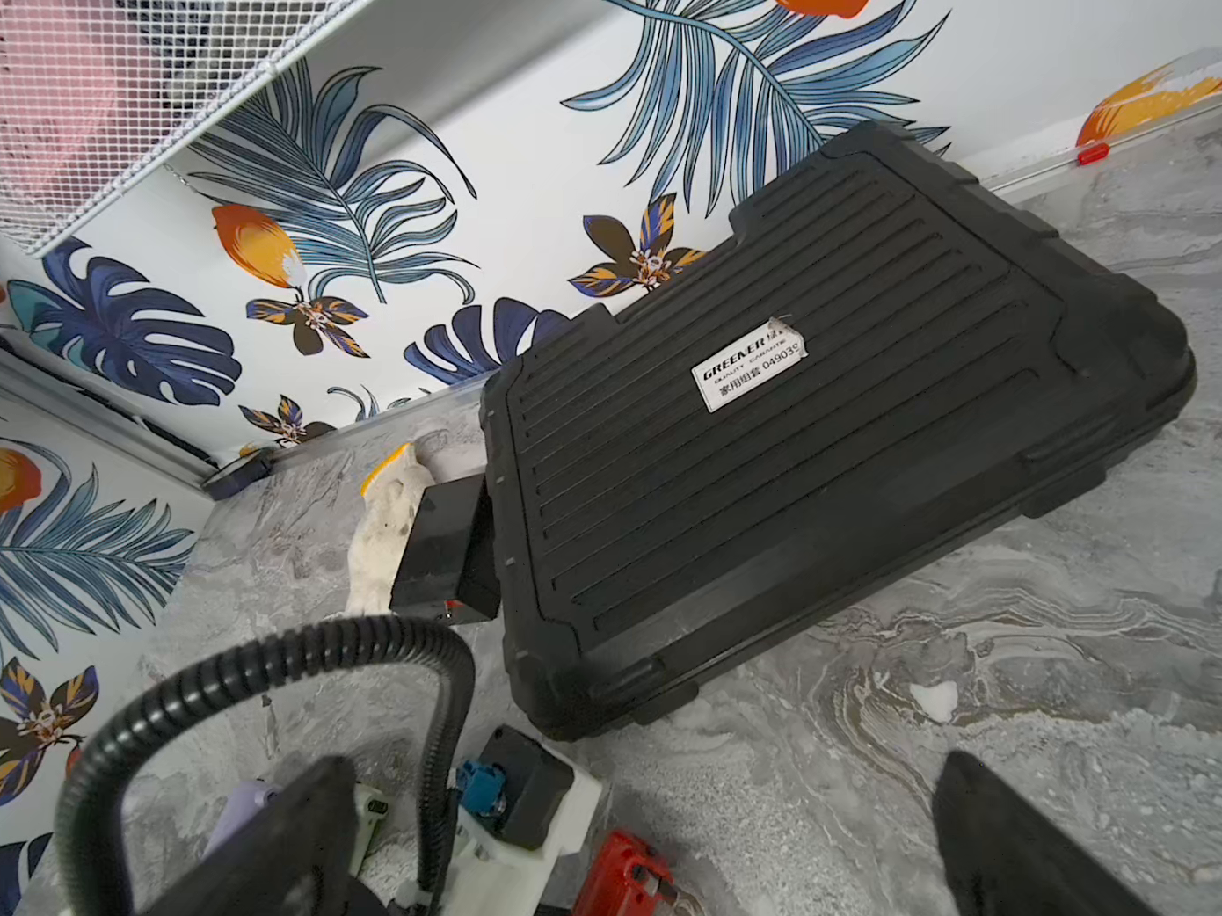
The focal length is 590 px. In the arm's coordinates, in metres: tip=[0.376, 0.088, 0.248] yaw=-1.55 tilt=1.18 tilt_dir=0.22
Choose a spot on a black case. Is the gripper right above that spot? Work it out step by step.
Black case: at (690, 532)
Going straight down, the gripper lands at: (889, 899)
Gap right in the image ≈ -0.056 m
Gap up in the image ≈ 0.147 m
Image right, in the arm's axes = (cos(yaw), sin(yaw)) = (cos(-1.55), sin(-1.55)) = (0.021, -1.000)
Image up, in the arm's axes = (-sin(yaw), cos(yaw)) = (1.000, 0.021)
Move = gap right · image right + gap up · image up = -0.056 · (0.021, -1.000) + 0.147 · (1.000, 0.021) = (0.146, 0.059) m
Goal = tip + move = (0.376, 0.088) + (0.146, 0.059) = (0.522, 0.147) m
Length of the move = √(0.146² + 0.059²) = 0.157 m
Lined up (within 0.02 m)? 0.157 ≥ 0.02, so no
